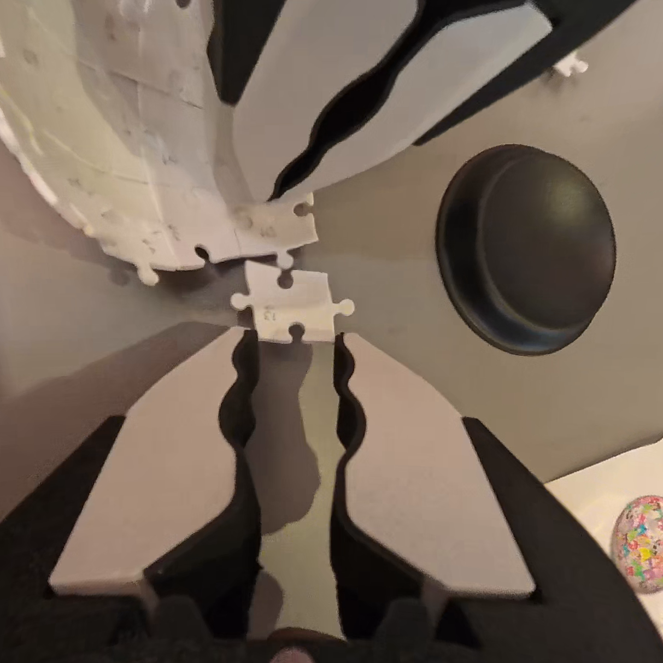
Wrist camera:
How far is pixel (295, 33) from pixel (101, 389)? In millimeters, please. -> 109
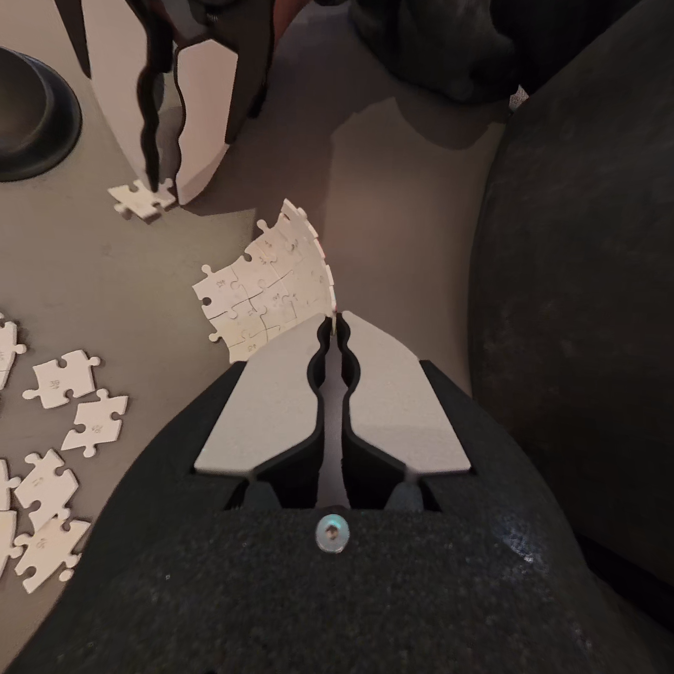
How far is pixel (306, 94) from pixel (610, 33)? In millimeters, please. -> 196
